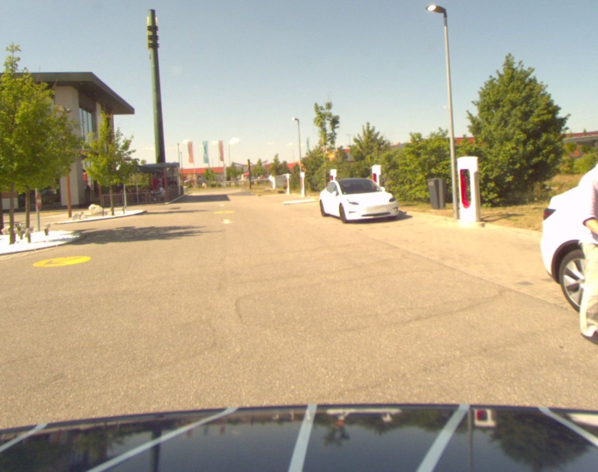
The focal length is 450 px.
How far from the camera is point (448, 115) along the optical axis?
12.1 meters

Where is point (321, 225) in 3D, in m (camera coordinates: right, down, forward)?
(0.84, -0.40, 15.45)

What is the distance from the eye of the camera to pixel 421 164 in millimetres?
18151

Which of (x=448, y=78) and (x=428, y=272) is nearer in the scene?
(x=428, y=272)

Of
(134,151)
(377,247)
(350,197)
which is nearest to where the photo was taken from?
(377,247)

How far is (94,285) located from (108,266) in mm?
1693

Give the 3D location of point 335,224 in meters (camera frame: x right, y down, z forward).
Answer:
(1.35, -0.46, 15.86)

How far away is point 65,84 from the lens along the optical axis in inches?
1195

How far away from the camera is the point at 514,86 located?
55.7 feet

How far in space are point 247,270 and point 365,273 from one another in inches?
84.7

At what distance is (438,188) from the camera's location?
591 inches

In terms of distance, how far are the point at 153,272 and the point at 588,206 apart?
7290 millimetres

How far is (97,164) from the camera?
2128cm

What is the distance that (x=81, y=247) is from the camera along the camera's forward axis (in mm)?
12492

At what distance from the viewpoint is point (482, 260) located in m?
8.48

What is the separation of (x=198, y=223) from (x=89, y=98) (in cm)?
2456

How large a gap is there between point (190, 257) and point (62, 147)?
6705 mm

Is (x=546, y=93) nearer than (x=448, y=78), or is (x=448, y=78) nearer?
(x=448, y=78)

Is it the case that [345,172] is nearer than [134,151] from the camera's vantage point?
No

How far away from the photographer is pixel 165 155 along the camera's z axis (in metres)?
47.9

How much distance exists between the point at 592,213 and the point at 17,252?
12393 mm

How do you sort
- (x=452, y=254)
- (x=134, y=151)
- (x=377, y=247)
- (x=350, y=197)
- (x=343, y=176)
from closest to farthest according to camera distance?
1. (x=452, y=254)
2. (x=377, y=247)
3. (x=350, y=197)
4. (x=134, y=151)
5. (x=343, y=176)

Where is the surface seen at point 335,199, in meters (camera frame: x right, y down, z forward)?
(1.33, -1.30, 15.57)
